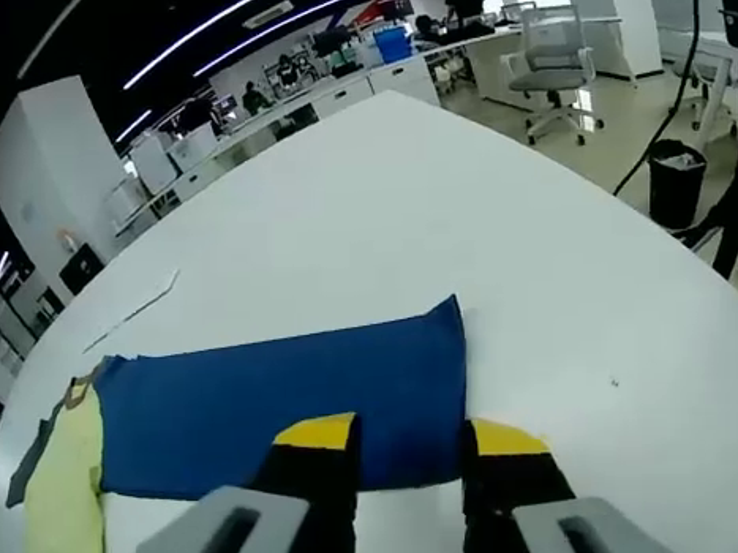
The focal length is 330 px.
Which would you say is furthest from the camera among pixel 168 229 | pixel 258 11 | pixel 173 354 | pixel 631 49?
pixel 258 11

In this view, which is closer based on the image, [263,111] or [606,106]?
[606,106]

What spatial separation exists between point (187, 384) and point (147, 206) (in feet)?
8.276

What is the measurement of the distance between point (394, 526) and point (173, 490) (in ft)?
0.528

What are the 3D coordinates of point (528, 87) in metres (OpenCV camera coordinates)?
(0.979, -1.197, 1.681)

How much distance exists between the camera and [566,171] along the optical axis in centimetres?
24.6

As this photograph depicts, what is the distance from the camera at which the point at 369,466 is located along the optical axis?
142mm

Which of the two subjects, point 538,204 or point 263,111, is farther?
point 263,111

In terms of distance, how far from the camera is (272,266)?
1.114 ft

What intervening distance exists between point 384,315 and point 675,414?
179 mm

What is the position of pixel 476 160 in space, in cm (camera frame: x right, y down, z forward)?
(11.3, -12.4, 32.7)

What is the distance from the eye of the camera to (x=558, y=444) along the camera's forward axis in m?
0.111

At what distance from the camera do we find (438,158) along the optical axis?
0.368m

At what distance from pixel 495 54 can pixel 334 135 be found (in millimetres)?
2301

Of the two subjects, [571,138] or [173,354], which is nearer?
[173,354]

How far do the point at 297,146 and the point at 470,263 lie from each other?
27.55 inches

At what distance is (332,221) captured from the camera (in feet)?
1.162

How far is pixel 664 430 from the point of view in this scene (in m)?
0.086

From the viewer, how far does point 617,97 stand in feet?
6.427

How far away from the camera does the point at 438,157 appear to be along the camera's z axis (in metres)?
0.371

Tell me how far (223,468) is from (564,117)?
2.534m

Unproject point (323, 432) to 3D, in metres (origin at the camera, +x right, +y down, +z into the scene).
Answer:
(-0.015, 0.046, 0.092)

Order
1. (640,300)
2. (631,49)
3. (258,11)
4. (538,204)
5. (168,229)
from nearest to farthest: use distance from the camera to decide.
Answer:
(640,300), (538,204), (168,229), (631,49), (258,11)
